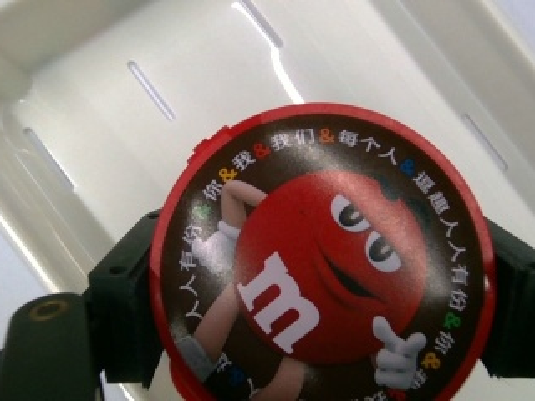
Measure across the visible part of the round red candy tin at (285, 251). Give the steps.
Actual size: about 5.6 cm
Edge pixels: (152, 251), (492, 251)
Apparent size = 492 - 152 = 340 px
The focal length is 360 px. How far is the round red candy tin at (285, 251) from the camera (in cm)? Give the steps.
Distance from the camera = focal length * actual size / apparent size = 360 * 5.6 / 340 = 5.9 cm
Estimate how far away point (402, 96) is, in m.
0.182
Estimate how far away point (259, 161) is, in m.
0.061
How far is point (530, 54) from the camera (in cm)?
14.9
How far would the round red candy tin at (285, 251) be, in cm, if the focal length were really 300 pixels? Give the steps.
Distance from the camera = focal length * actual size / apparent size = 300 * 5.6 / 340 = 4.9 cm
